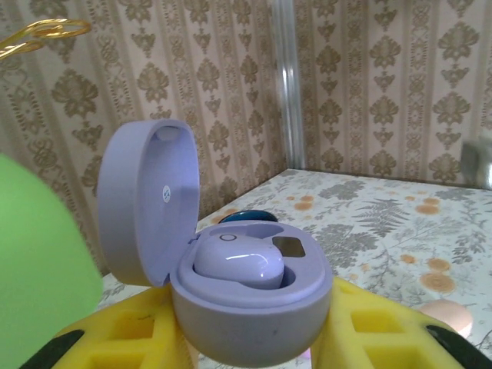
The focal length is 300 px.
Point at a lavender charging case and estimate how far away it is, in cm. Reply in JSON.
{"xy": [241, 326], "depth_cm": 5.6}
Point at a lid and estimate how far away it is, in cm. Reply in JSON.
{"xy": [149, 176], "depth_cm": 7.7}
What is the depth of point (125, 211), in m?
0.054
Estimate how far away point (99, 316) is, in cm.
6.5
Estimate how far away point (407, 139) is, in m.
0.724
